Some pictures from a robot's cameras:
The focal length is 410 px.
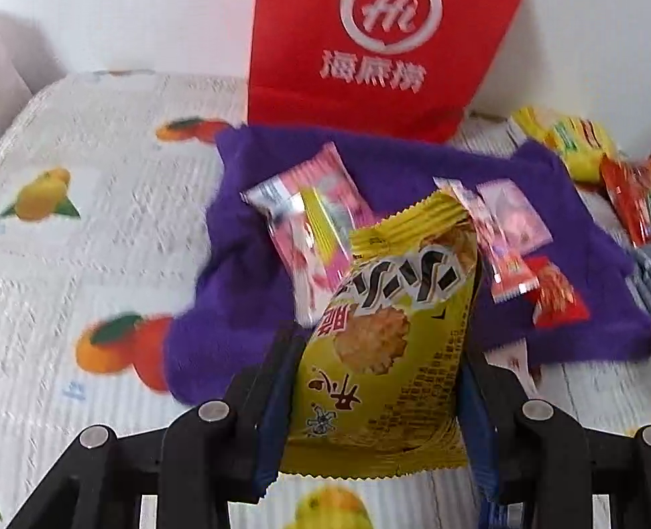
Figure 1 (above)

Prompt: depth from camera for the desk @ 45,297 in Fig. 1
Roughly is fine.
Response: 10 in

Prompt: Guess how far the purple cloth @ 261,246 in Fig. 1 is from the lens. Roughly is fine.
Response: 11 in

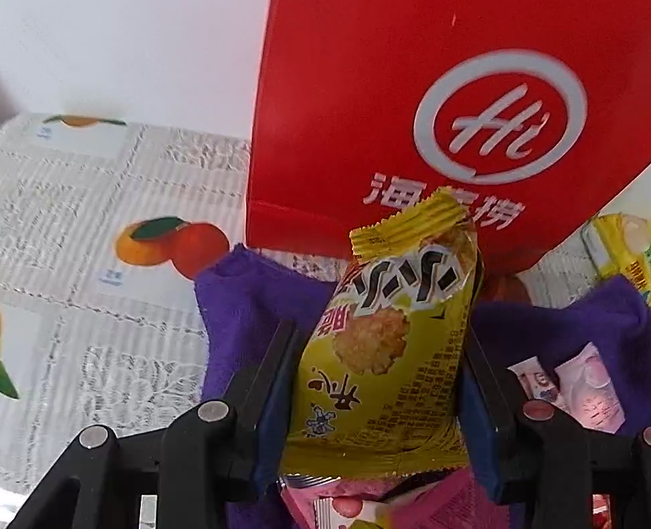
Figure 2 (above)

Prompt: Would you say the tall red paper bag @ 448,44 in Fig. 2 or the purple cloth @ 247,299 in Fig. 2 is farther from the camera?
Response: The purple cloth

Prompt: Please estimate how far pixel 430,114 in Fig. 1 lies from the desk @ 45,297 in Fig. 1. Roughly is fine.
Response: 15 in

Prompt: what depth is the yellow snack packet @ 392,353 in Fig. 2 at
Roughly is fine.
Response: 4 in

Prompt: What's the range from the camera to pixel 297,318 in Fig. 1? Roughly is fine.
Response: 11 in

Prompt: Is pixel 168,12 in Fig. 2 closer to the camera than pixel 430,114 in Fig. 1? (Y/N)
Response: Y

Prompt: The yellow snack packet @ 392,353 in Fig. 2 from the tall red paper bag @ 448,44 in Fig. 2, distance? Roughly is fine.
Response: 5 in

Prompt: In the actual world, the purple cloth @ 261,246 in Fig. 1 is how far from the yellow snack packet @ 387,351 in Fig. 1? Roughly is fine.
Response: 8 in

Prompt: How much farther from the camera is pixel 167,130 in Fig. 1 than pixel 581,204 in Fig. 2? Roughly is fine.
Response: 6 in

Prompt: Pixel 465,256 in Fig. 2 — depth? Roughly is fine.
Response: 4 in

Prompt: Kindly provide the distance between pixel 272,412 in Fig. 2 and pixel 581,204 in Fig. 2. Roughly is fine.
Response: 9 in

